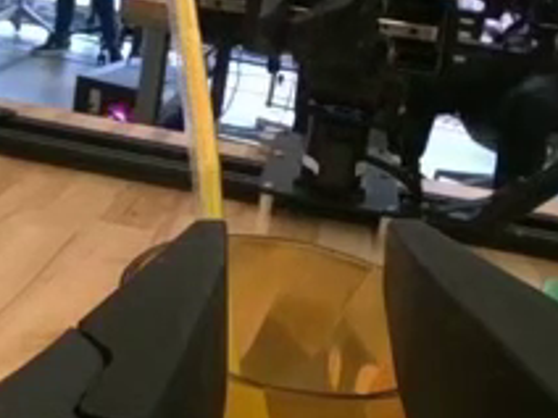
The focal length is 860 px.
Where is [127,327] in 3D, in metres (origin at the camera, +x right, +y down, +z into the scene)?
(-0.013, 0.010, 0.076)

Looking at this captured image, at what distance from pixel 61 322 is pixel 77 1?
4375 millimetres

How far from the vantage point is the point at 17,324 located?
20.00 inches

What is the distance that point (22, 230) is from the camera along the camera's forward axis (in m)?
0.64

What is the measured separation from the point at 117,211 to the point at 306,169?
18.1 cm

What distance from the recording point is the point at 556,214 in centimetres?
84.5

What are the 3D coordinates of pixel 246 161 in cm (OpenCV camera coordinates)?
(-3.3, -4.7, 83.1)

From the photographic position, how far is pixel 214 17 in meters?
0.57

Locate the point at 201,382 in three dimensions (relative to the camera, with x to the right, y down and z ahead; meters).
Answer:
(-0.008, 0.016, 0.082)

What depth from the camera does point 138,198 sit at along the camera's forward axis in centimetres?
74.8

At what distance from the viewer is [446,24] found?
1.879 ft

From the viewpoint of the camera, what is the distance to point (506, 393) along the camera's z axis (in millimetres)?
74

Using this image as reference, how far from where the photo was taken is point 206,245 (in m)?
0.10

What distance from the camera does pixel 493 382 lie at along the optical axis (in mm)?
77

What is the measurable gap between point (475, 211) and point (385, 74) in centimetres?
23.7
